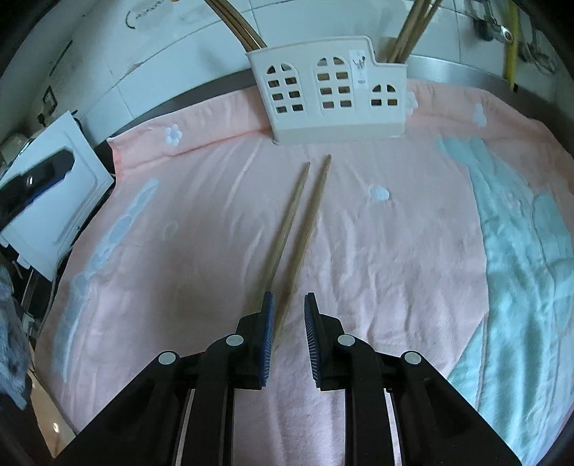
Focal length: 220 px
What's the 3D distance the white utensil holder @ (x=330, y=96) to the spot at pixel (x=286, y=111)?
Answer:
~6 cm
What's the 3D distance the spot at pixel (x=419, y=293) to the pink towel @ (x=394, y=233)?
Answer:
~5 cm
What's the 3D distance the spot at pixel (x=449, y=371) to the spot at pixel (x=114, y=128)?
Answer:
~69 cm
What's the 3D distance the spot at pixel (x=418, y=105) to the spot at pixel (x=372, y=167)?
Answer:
~17 cm
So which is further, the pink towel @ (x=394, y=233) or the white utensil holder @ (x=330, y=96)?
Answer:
the white utensil holder
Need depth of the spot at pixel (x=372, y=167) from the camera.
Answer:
~22 cm
